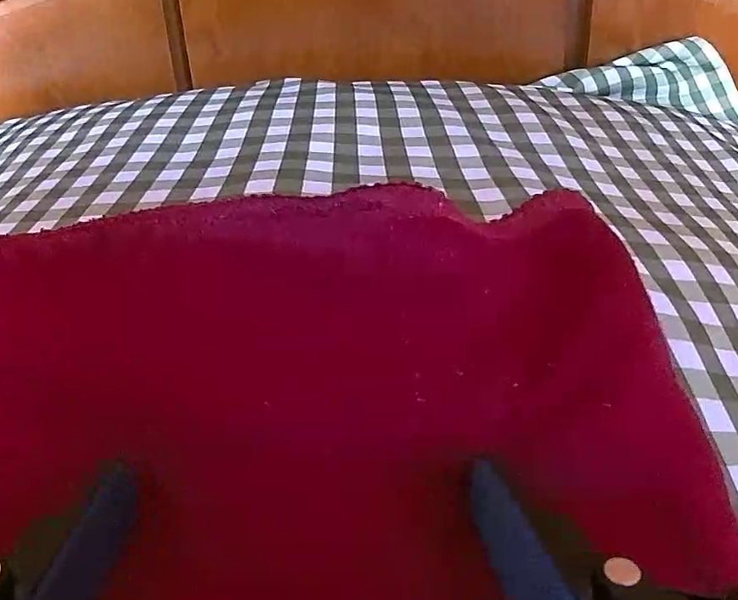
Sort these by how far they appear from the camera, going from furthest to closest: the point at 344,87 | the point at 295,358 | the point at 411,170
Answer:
the point at 344,87
the point at 411,170
the point at 295,358

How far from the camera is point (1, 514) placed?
0.098m

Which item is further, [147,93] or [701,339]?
[147,93]

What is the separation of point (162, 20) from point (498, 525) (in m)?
0.509

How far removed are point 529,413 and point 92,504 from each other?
0.105m

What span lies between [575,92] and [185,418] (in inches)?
19.19

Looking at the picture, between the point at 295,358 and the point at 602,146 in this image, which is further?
the point at 602,146

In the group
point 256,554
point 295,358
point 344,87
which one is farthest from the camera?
point 344,87

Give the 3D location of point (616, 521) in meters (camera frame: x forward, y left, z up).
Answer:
(0.104, -0.059, -0.049)

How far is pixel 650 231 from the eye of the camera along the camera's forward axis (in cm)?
26.0

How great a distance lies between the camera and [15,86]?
1.440 ft

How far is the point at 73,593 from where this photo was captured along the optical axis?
6.8 cm

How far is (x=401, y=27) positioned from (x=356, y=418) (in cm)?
43.7

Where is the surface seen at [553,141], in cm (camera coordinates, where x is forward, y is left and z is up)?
(34.4, -13.3, 11.2)

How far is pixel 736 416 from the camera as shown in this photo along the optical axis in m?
0.155

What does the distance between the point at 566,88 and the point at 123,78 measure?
1.455ft

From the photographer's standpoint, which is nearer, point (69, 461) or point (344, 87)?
point (69, 461)

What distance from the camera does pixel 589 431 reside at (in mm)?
122

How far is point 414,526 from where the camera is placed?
109 millimetres

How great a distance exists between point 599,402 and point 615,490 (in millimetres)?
24

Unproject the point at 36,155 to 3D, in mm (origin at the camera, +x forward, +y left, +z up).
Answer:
(338, 255, 118)

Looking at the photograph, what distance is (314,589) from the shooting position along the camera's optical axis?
0.096 metres

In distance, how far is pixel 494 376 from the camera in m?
0.138
